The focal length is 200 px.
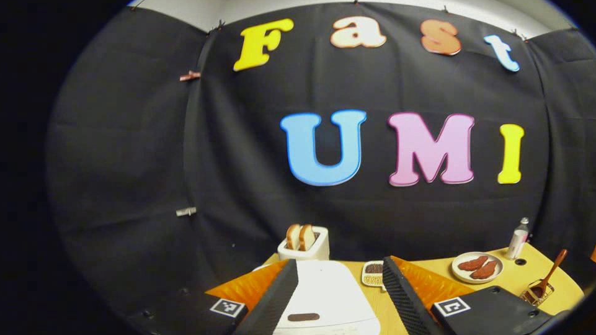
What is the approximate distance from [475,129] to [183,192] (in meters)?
1.296

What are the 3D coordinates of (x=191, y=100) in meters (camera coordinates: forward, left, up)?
(0.840, 0.553, 0.374)

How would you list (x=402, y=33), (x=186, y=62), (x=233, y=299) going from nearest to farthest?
(x=233, y=299) < (x=402, y=33) < (x=186, y=62)

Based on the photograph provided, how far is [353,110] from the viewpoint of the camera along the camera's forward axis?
69.7cm

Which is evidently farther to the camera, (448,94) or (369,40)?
(369,40)

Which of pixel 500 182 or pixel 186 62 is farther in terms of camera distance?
pixel 186 62

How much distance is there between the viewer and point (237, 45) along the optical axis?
826 millimetres

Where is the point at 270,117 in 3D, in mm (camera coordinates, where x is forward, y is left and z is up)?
(810, 121, 237)

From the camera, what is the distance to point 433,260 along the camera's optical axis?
540 millimetres

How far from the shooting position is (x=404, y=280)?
86mm

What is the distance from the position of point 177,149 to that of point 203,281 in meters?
0.754

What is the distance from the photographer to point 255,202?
826 mm

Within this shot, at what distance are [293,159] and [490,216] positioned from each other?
89.8 cm

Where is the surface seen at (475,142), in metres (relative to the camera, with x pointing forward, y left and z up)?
(0.523, -0.662, 0.114)

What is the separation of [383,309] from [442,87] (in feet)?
2.921

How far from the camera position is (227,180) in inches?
34.25

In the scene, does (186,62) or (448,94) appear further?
(186,62)

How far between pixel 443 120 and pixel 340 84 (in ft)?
1.406

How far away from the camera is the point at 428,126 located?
1.955ft

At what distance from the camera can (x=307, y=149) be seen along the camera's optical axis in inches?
30.48

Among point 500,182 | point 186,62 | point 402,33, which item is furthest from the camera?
point 186,62

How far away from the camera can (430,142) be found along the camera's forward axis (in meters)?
0.601

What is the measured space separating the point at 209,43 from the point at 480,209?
5.377 feet
